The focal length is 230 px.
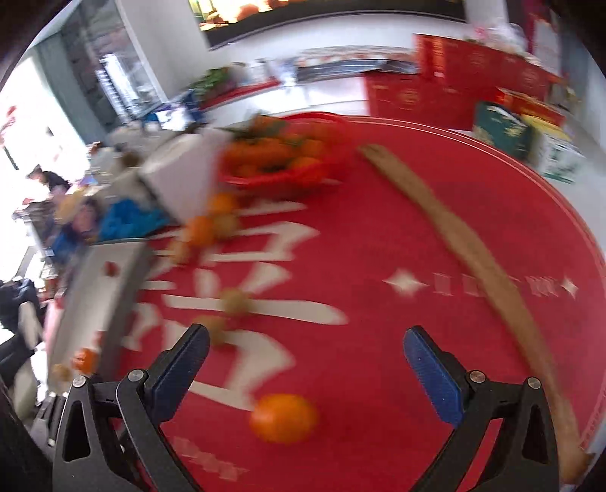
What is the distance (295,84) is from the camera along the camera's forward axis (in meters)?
1.118

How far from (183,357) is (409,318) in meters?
0.141

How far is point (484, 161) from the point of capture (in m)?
0.221

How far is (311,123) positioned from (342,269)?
20.0 centimetres

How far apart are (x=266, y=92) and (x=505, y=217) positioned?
1544 mm

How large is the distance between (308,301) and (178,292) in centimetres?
13.9

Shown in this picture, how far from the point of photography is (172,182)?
0.211m

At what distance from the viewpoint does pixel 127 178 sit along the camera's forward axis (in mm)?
239

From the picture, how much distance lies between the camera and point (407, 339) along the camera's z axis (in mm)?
103

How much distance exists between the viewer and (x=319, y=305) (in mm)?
172

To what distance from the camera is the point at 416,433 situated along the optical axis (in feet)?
0.340

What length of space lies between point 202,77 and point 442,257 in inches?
77.72

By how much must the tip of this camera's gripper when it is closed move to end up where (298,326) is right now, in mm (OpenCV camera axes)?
(-6, 13, 38)

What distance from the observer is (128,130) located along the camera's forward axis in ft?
0.748

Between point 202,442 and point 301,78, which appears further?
point 301,78

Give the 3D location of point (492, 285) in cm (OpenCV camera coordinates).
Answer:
(14.5, 2.0, 13.8)

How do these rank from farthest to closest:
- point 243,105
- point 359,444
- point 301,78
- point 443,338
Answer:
point 243,105, point 301,78, point 443,338, point 359,444

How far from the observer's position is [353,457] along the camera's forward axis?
10.5 cm

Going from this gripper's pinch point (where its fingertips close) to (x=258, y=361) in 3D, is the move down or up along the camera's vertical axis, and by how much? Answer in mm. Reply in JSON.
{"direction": "down", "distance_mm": 39}

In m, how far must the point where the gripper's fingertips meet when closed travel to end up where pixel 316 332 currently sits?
0.037

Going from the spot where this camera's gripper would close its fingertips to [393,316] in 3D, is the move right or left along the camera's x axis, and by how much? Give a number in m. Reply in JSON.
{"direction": "right", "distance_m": 0.061}

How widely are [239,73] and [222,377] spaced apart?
187.6 cm

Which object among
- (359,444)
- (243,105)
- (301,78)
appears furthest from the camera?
(243,105)

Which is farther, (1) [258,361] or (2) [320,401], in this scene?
(1) [258,361]

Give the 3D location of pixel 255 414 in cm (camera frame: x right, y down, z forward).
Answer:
(-3.0, 9.4, 11.6)

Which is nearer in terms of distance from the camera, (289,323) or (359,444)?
(359,444)

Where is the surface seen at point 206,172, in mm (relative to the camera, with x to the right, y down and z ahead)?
(-110, -96, 230)
